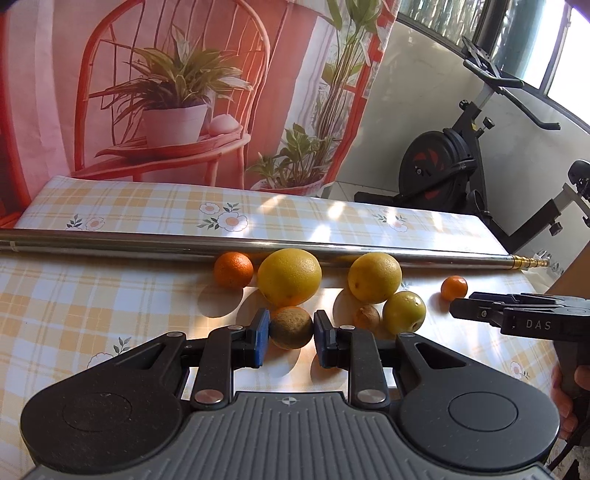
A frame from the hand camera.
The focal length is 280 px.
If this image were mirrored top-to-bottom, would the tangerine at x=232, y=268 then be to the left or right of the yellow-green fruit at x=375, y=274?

left

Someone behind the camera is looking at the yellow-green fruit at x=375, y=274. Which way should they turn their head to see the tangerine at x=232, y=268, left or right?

left

